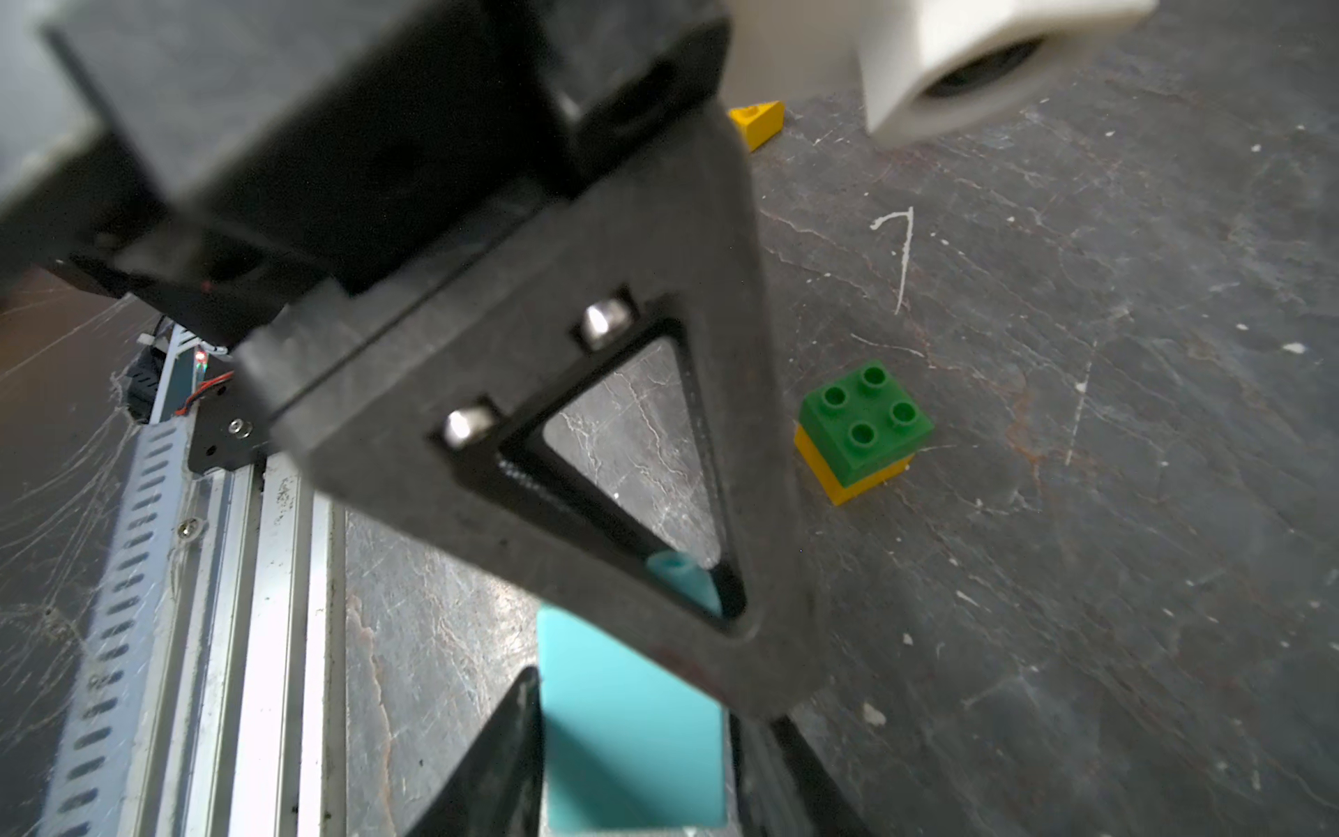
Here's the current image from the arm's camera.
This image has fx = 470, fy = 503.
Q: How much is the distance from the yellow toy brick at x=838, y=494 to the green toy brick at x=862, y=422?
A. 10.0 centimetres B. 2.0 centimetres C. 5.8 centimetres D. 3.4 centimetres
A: D
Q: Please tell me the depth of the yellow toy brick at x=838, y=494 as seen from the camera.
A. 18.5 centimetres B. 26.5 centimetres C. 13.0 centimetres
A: A
